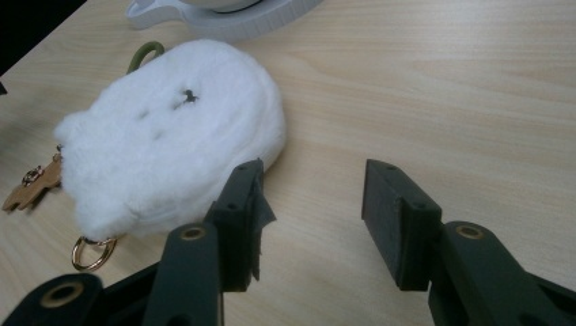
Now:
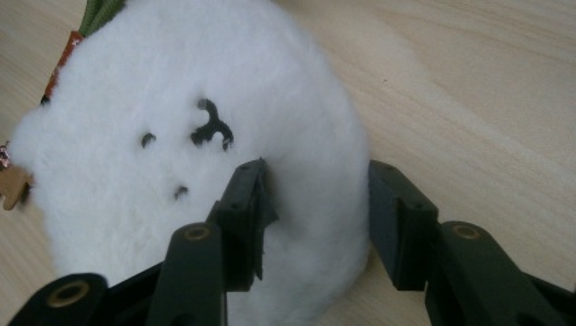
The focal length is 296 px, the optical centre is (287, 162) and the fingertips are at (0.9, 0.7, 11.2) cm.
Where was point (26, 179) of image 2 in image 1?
[47, 184]
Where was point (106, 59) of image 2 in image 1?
[131, 81]
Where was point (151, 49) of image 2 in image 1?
[159, 75]
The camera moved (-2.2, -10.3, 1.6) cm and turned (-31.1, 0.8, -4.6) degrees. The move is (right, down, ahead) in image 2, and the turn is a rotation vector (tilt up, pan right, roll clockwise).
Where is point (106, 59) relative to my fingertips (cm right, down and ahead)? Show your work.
In image 1: (131, 81)
Lens distortion: small
Without the rotation = (131, 81) rotated by (31.1, -0.8, 4.6) degrees = (77, -173)
Disparity in y = -173 - 59 = -232 px
Pixels from centre = -173 - 162 = -335 px
Depth = (focal length * move down - pixels from centre * move ahead) / disparity = (296 * (-10.3) - (-335) * 1.6) / (-232) = (-3048.8 - (-536)) / (-232) = -2512.8 / (-232) = 10.8 cm
Right of the camera = (x - centre x) * depth / focal length = (106 - 287) * 10.8 / 296 = -6.6 cm
Down from the camera = (y - centre y) * depth / focal length = (59 - 162) * 10.8 / 296 = -3.8 cm
From the fingertips = (right, down, depth) - fingertips = (-6.6, -3.8, 10.8) - (0.9, 0.7, 11.2) = (-7.5, -4.5, -0.4) cm
Between the fingers? no
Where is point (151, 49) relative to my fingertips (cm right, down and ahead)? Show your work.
In image 1: (159, 75)
Lens distortion: small
Without the rotation = (159, 75) rotated by (31.1, -0.8, 4.6) degrees = (116, -181)
Disparity in y = -181 - 49 = -230 px
Pixels from centre = -181 - 162 = -343 px
Depth = (focal length * move down - pixels from centre * move ahead) / disparity = (296 * (-10.3) - (-343) * 1.6) / (-230) = (-3048.8 - (-548.8)) / (-230) = -2500 / (-230) = 10.9 cm
Right of the camera = (x - centre x) * depth / focal length = (151 - 287) * 10.9 / 296 = -5.0 cm
Down from the camera = (y - centre y) * depth / focal length = (49 - 162) * 10.9 / 296 = -4.2 cm
From the fingertips = (right, down, depth) - fingertips = (-5.0, -4.2, 10.9) - (0.9, 0.7, 11.2) = (-5.9, -4.9, -0.3) cm
Between the fingers? no
